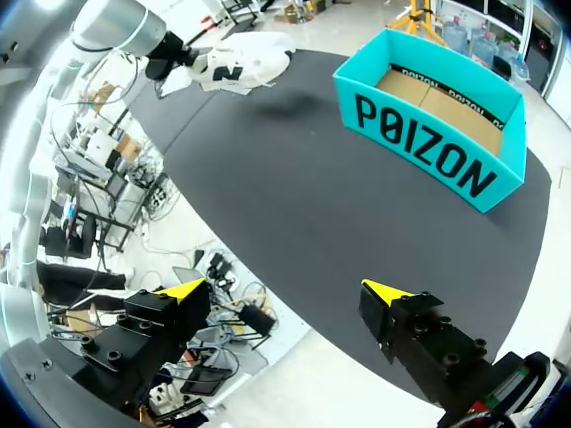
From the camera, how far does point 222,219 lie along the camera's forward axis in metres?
0.523

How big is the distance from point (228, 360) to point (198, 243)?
92.0 cm

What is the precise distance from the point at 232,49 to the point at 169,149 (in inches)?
19.36

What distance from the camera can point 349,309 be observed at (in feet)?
1.191

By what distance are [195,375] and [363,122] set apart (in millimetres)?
1140

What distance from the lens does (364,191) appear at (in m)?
0.419

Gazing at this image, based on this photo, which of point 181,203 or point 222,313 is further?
point 181,203

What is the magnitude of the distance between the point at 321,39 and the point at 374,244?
2.618m

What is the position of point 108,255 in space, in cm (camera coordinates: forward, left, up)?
(201.9, 231.6, -56.2)

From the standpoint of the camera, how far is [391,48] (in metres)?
0.401

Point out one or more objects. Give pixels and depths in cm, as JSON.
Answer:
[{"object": "shoe", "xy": [239, 62], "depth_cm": 40.8}]

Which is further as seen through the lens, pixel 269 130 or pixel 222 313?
pixel 222 313

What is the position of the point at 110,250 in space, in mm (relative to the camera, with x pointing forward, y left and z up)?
(2019, 2259, -489)

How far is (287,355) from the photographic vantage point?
1023 millimetres

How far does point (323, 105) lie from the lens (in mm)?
522

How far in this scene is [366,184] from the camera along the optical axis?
42.1 centimetres

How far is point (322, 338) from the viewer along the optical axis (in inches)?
39.16

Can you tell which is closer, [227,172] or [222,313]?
[227,172]
